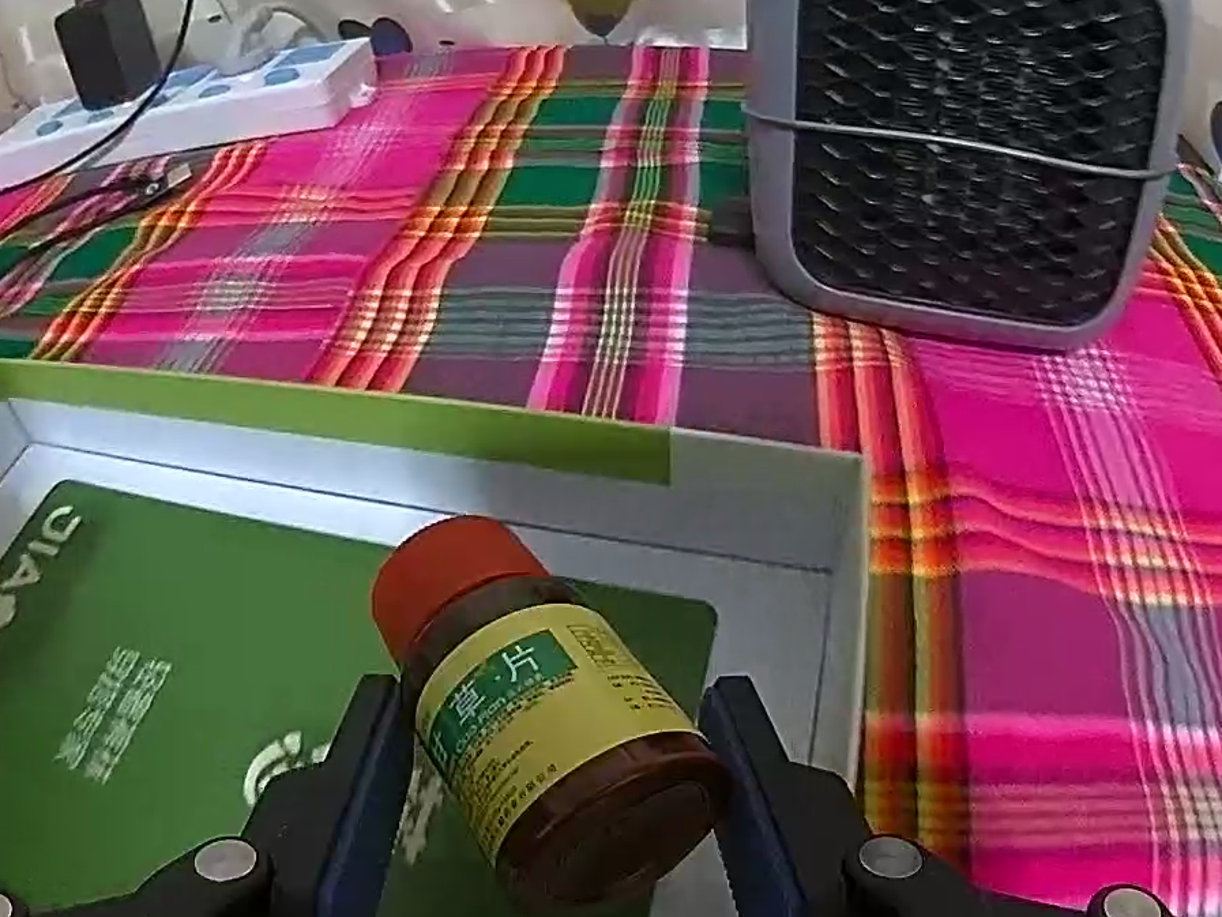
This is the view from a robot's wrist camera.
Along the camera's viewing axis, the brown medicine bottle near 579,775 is 8.9 centimeters out.
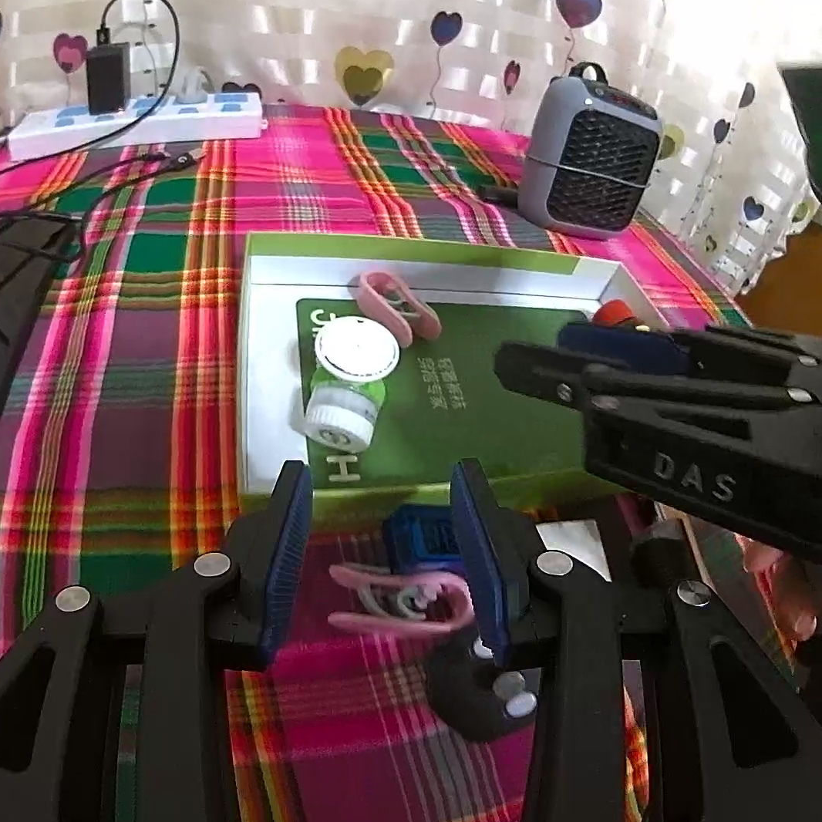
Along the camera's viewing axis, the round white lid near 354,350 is 18.8 centimeters out.
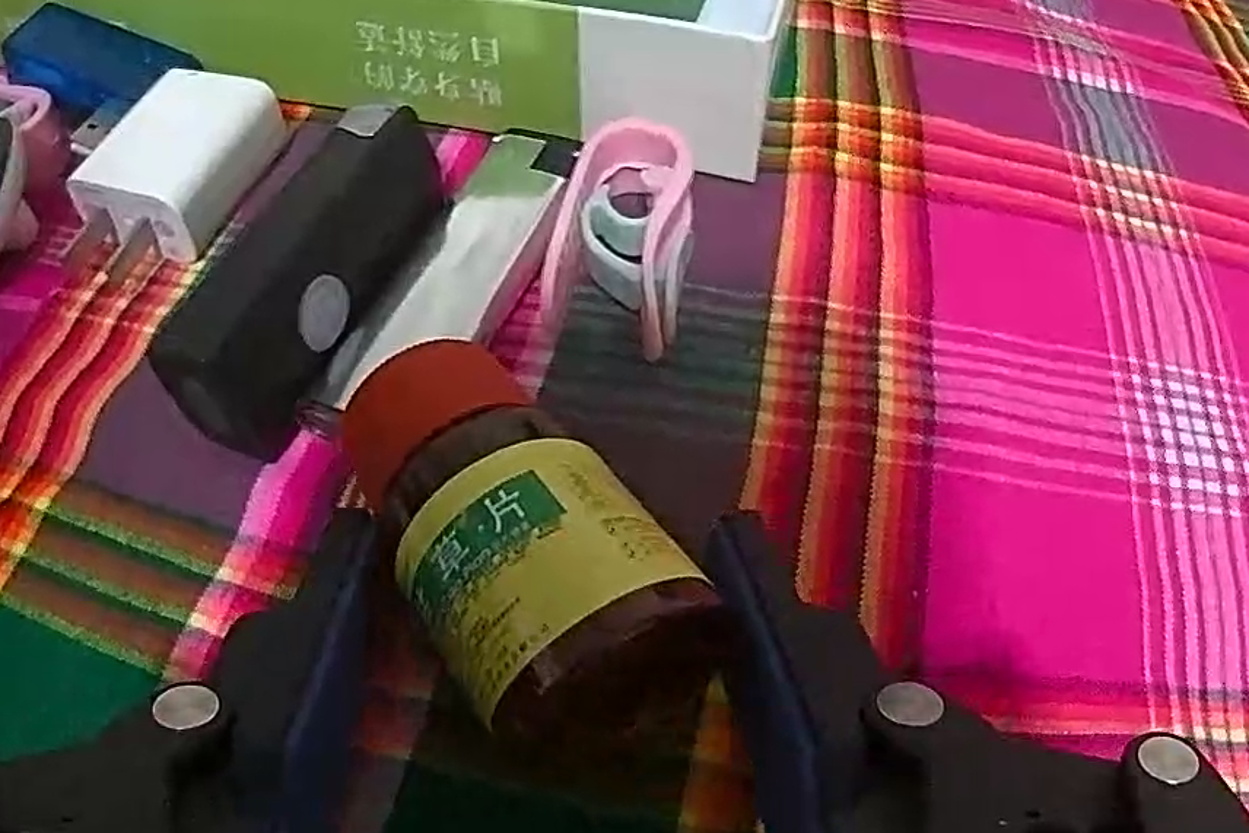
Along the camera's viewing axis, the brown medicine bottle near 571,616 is 8.8 centimeters out.
